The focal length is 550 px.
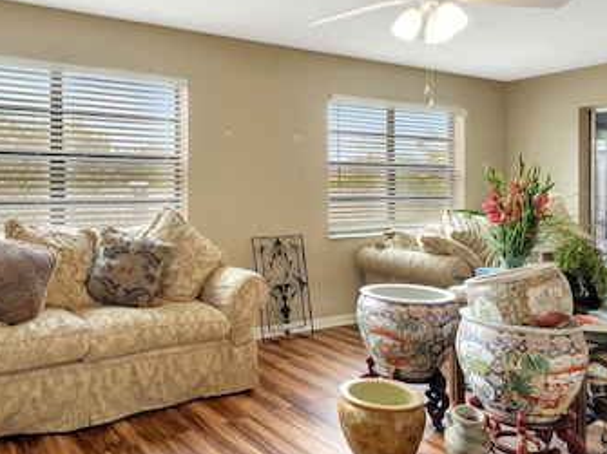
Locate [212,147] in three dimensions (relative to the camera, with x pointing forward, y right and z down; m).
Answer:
(4.22, -0.72, -0.63)

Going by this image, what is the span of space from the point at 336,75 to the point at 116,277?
115 inches

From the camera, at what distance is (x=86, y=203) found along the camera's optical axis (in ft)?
11.9

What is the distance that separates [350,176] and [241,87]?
1.43 m

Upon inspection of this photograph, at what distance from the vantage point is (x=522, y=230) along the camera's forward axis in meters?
2.81

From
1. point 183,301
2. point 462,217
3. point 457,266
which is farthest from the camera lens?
point 462,217

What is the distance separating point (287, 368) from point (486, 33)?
9.75ft

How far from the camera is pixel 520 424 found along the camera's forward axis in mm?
2373

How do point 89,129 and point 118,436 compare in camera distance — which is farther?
point 89,129

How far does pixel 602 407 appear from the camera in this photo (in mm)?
2595

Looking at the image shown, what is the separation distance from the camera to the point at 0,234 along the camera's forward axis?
3.24 meters

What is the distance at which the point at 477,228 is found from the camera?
5.27 metres

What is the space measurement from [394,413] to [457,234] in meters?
2.97

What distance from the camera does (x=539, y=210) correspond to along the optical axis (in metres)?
2.79

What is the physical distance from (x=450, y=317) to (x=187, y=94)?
2.49 metres

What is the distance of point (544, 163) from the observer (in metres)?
6.33

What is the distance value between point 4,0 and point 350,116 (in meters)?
3.12

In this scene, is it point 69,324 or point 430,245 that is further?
point 430,245

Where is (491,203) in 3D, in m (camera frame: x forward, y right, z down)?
(2.84, 0.90, -0.12)

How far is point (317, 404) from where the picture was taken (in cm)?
323

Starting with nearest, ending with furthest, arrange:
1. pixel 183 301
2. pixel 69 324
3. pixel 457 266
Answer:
pixel 69 324, pixel 183 301, pixel 457 266

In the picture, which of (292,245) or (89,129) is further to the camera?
(292,245)

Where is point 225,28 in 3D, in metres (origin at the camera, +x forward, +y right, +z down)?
(4.01, -0.60, -1.51)
